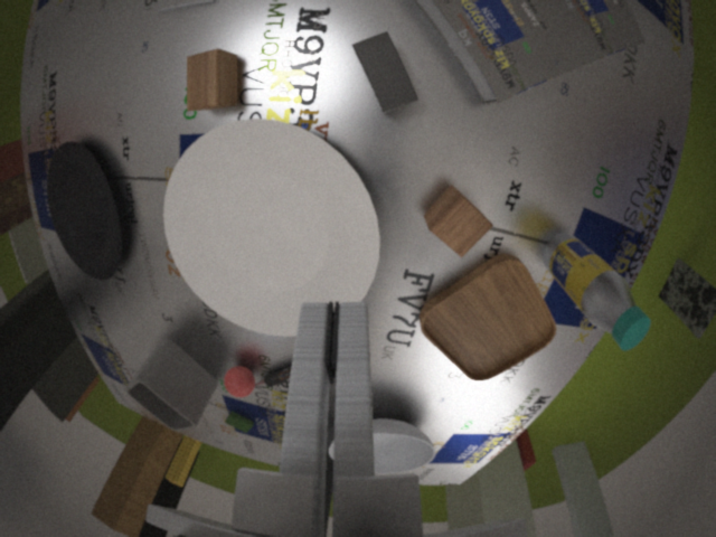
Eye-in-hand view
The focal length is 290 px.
> Could you estimate how far the ball is from the fingertips of the gripper? Use inches.
Around 11.1in
> Please find the distance between the cube at (457, 222) and the gripper's fingertips. Use inches.
Around 5.0in
> How far would the fingers have to move in a straight line to touch the block at (212, 81)? Use inches.
Around 7.5in
> left or right of the jaws: the bottle
Right
> How much further along its pointing direction must the tool tip go to reach the level of the tray at (489, 319)? Use inches.
Around 3.9in
